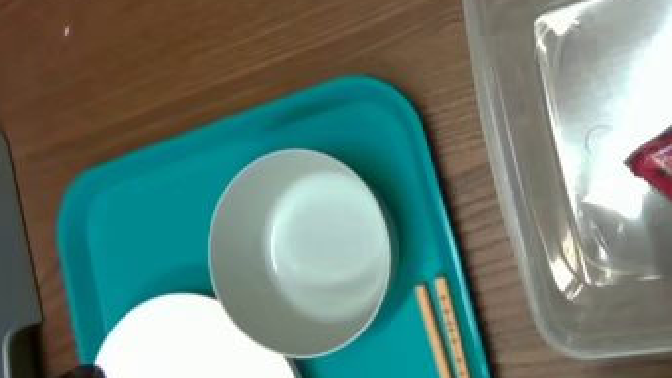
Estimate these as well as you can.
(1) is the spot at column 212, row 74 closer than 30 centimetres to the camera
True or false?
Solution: false
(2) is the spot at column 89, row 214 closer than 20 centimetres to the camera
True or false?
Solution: false
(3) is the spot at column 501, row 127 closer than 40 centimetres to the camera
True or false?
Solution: true
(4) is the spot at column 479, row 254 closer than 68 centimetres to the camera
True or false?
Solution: true
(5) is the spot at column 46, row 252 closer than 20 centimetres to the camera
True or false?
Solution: false
